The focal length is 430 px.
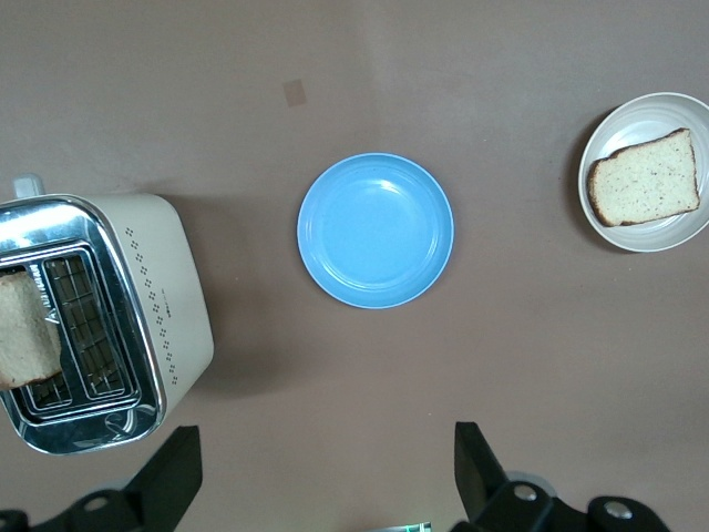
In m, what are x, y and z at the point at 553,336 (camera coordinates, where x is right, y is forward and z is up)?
(0.276, 0.604, -0.093)

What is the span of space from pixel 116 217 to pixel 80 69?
25.4 centimetres

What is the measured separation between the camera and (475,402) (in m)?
0.619

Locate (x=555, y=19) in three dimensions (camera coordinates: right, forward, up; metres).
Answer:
(0.245, 0.527, 0.311)

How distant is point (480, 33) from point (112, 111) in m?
0.468

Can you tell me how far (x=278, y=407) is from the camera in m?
0.612

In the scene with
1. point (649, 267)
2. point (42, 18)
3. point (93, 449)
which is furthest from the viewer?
point (649, 267)

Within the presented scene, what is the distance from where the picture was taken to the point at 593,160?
1.811 ft

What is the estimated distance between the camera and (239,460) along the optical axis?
24.68 inches

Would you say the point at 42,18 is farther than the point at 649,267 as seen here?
No

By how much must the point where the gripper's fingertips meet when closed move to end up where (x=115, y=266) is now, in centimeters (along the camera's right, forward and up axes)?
(-21.0, 22.4, 6.6)

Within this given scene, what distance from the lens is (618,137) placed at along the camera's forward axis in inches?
21.63

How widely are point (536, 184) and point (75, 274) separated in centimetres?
53.9

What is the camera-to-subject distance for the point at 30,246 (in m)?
0.379

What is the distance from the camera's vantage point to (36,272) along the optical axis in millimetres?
385

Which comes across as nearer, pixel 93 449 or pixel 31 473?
pixel 93 449

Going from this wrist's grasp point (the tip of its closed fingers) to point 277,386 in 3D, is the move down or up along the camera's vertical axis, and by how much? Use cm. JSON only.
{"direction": "down", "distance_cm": 10.1}

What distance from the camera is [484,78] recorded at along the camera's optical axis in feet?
1.763

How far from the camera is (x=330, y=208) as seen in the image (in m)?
0.552

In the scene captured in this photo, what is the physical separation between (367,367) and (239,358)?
17.8 centimetres

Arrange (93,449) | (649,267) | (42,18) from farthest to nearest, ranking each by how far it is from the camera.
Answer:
(649,267), (42,18), (93,449)

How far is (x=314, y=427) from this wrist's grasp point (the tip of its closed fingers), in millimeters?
487

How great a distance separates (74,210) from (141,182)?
0.608 ft

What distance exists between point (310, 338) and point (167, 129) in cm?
32.8

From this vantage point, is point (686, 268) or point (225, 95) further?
point (686, 268)

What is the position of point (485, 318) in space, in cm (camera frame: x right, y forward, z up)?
(17.7, 59.6, -6.7)

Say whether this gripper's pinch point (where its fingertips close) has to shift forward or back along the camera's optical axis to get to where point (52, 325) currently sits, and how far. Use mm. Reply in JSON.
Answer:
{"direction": "forward", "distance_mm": 232}
